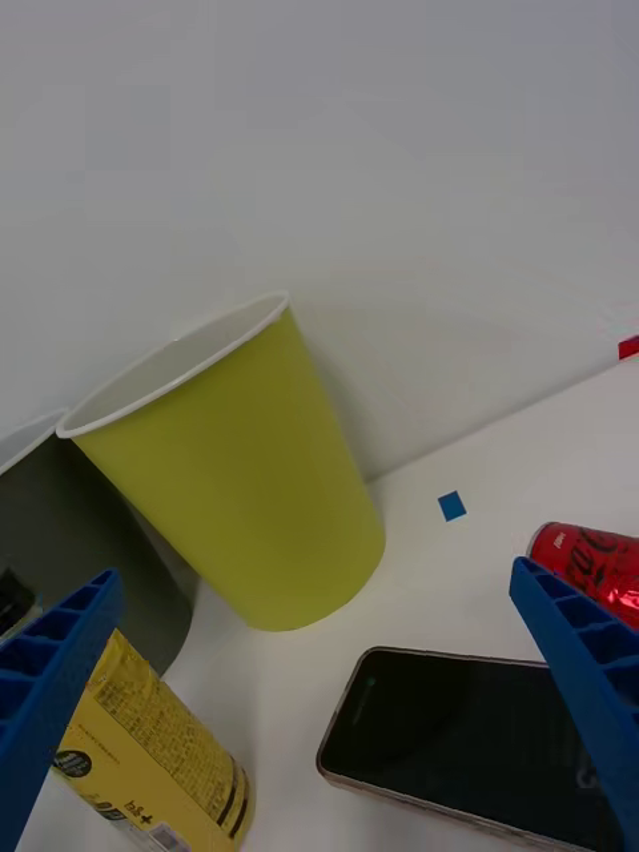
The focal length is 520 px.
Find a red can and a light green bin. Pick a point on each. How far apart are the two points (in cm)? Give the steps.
Red can: pixel (597, 562), depth: about 28.4 cm
Light green bin: pixel (240, 466), depth: about 35.8 cm
Offset in the image plane: about 21.1 cm
Depth offset = 35.8 - 28.4 = 7.4 cm
Straight-line distance = sqrt(offset in the image plane^2 + depth offset^2) = sqrt(21.1^2 + 7.4^2) = 22.4 cm
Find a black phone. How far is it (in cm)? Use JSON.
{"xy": [466, 739], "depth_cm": 24.7}
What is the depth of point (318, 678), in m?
0.374
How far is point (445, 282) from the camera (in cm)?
49.0
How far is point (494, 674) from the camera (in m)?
0.269
